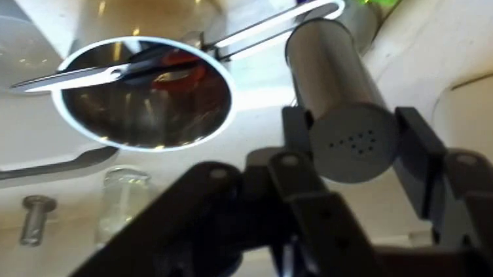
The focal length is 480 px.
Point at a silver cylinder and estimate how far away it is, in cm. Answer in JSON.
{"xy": [353, 123], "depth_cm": 15.4}
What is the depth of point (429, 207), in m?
0.14
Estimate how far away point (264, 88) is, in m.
0.62
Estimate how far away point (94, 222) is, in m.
0.86
